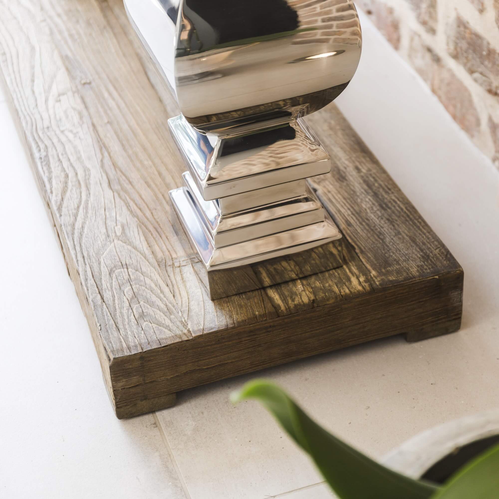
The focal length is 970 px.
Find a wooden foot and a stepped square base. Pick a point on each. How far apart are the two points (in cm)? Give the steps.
Wooden foot: pixel (146, 406), depth ≈ 101.9 cm
Stepped square base: pixel (258, 251), depth ≈ 102.5 cm
Difference in the image plane ≈ 20.1 cm
Depth difference = 102.5 - 101.9 = 0.6 cm
Straight-line distance = √(difference in the image plane² + depth difference²) = √(20.1² + 0.6²) = 20.1 cm
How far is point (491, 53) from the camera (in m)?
1.258
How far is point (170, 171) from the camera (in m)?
1.209
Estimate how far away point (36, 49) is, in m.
1.427
